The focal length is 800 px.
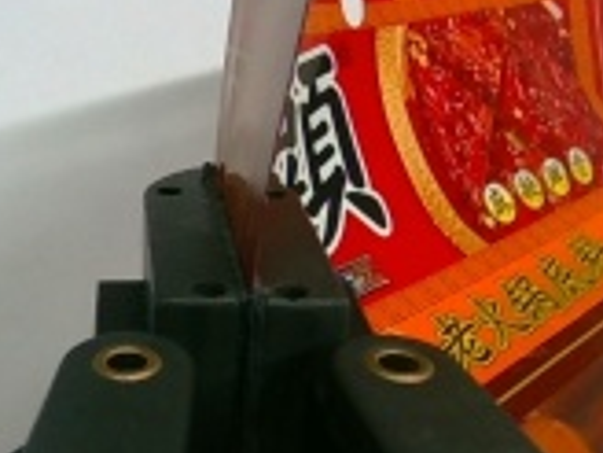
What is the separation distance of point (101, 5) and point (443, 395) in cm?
17.2

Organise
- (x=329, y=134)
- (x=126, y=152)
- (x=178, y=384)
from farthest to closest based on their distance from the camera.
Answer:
1. (x=126, y=152)
2. (x=329, y=134)
3. (x=178, y=384)

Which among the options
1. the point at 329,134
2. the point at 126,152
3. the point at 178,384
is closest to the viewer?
the point at 178,384

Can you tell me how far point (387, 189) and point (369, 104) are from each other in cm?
1.6

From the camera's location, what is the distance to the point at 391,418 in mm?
69

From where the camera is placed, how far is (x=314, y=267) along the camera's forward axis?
0.092 m

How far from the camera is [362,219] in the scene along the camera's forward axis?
5.50 inches

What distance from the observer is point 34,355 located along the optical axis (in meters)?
0.146

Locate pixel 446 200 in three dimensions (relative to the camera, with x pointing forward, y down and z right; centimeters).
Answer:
(15.5, -0.4, 2.6)

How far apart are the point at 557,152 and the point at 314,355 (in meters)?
0.113

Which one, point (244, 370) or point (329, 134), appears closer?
point (244, 370)

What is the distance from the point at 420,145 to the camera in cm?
15.7

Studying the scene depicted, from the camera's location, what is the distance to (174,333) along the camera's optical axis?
8.4cm

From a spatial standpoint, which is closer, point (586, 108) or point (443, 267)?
point (443, 267)

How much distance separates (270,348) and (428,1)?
106 mm

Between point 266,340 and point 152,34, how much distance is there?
151mm

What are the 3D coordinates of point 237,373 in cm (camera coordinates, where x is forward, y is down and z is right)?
(8.5, 1.6, -0.7)

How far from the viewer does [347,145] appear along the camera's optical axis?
143 millimetres

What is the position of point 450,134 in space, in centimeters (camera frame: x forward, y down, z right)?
(16.3, -1.8, 2.8)

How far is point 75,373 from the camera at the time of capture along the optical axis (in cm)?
7.1

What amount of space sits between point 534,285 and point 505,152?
31mm

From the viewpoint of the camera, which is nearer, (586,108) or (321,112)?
(321,112)

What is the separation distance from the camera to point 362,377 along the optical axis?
0.248 ft
